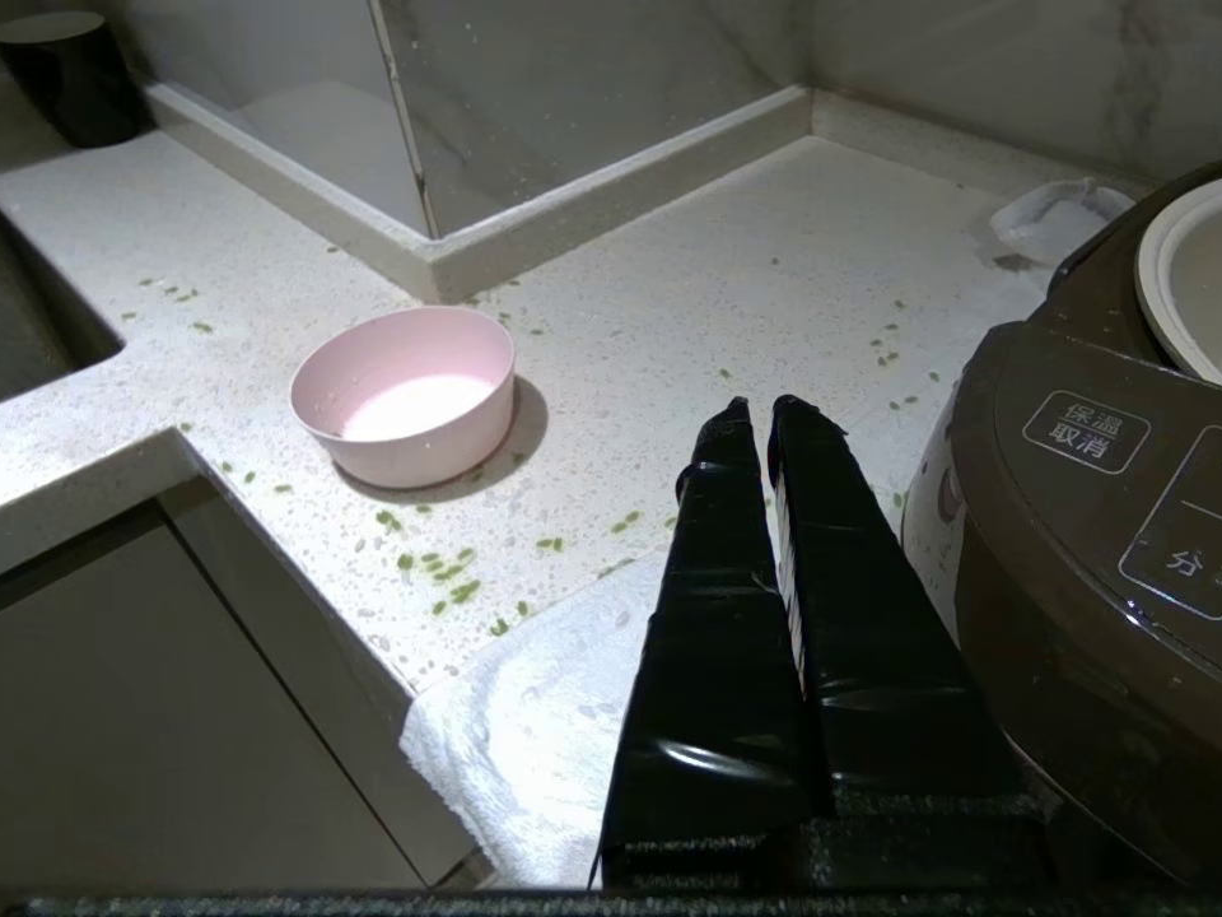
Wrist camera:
Pushing the bowl located at (404, 386) to the white cloth located at (511, 730) moves it, in depth from the camera, closer
The way the white cloth located at (511, 730) must go, vertically in the frame, to land at the bowl located at (404, 386) is up.
For horizontal centring in the image, the bowl located at (404, 386) has to move to the right.
